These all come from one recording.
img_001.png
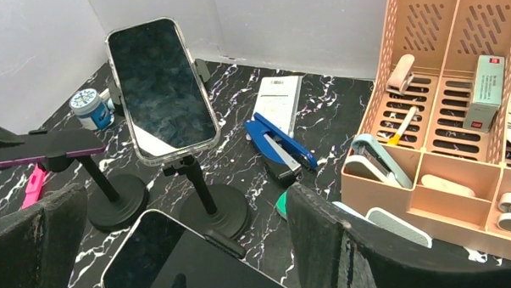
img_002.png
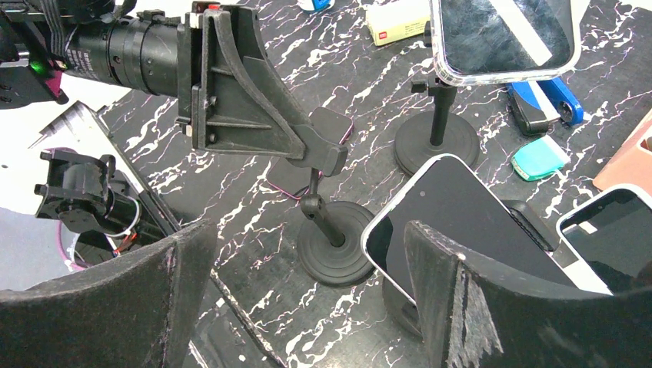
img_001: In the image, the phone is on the left.
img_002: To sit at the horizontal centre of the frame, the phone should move left.
